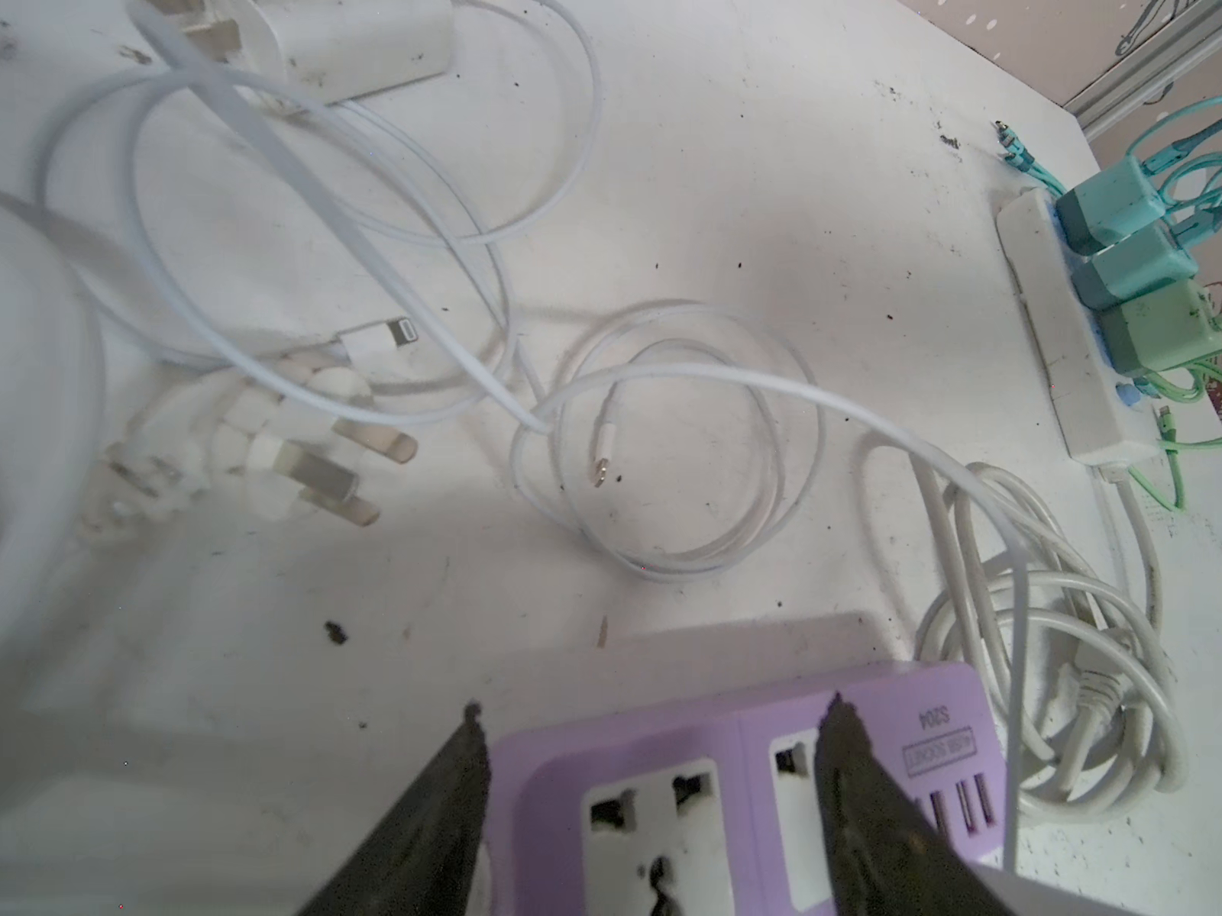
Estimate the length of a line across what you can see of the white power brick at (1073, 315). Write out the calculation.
True size: about 18.3 cm
Edges: (1033, 190), (1121, 464)
Apparent size = sqrt((1121 - 1033)^2 + (464 - 190)^2) = 288 px
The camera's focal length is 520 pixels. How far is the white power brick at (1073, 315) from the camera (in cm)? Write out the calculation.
Depth = focal length * true size / apparent size = 520 * 18.3 / 288 = 33.0 cm
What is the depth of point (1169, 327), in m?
0.310
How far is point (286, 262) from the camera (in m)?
0.138
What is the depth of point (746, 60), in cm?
28.6
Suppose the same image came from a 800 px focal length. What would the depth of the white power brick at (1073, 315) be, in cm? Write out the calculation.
Depth = focal length * true size / apparent size = 800 * 18.3 / 288 = 50.8 cm
